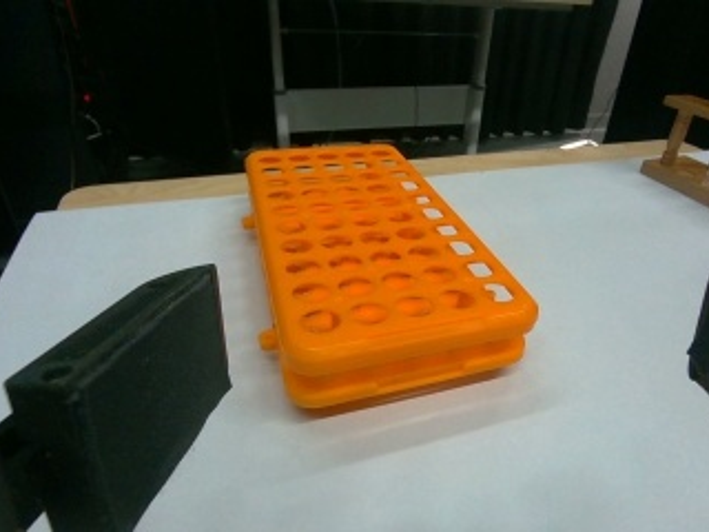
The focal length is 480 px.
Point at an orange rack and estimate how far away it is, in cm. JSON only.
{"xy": [404, 311], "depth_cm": 23.0}
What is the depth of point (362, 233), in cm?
28.8
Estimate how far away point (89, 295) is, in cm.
29.7
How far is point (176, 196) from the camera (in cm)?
45.9
